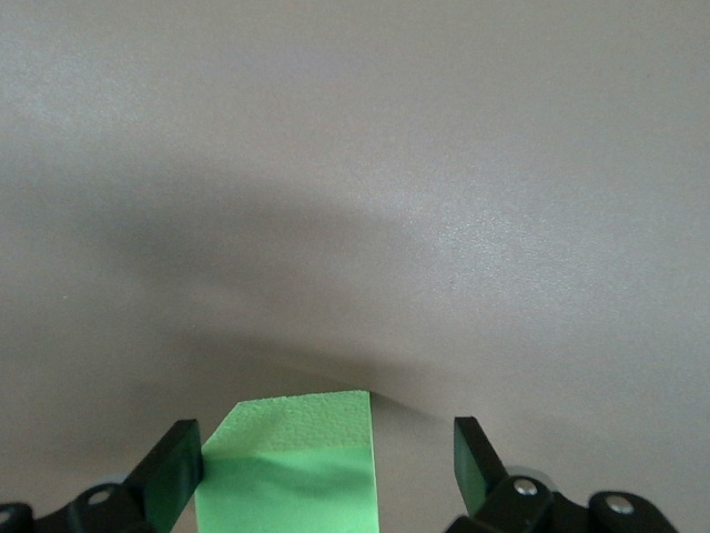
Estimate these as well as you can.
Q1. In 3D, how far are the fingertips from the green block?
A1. 2.9 centimetres

